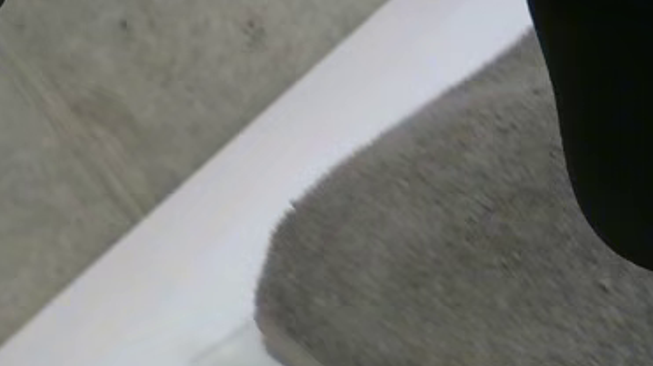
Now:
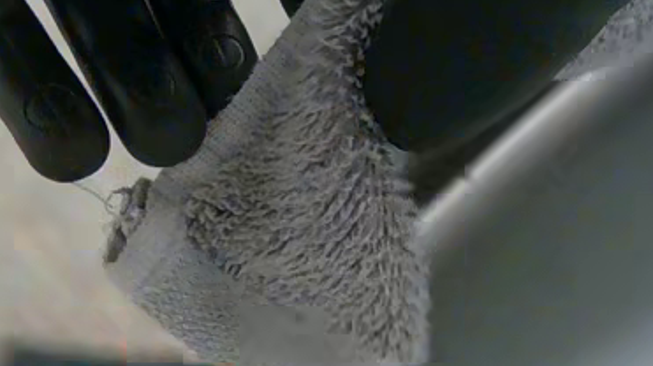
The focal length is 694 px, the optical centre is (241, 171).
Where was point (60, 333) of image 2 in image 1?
out of view
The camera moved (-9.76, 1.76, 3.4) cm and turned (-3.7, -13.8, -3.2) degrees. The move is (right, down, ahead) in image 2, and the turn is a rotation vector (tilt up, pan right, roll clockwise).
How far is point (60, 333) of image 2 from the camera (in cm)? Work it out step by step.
In image 1: out of view, so can't triangulate
Depth ~ 55.0 cm
